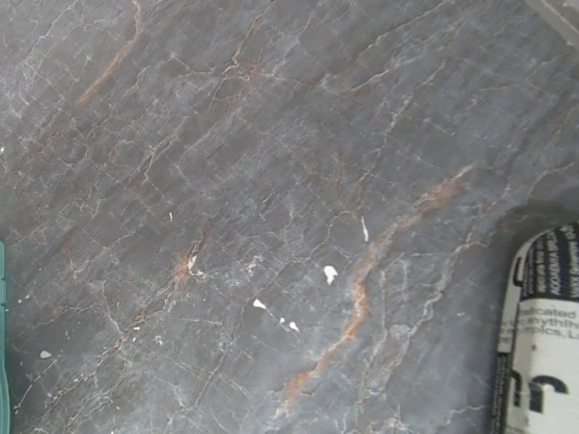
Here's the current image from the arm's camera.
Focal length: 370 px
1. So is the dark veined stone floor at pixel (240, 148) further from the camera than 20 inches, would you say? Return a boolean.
false
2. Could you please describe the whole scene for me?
The photo looks down on a grey surface crossed by pale and rusty-orange veins, with a few small white flecks scattered over it. A black and white object with printed lettering is partly visible at the lower right, and a sliver of something teal shows at the left edge. A pale grey edge also cuts across the top right corner.
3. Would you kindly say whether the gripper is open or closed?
Can't tell; no clear gripper jaws visible
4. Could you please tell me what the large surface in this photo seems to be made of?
Veined stone, possibly marble
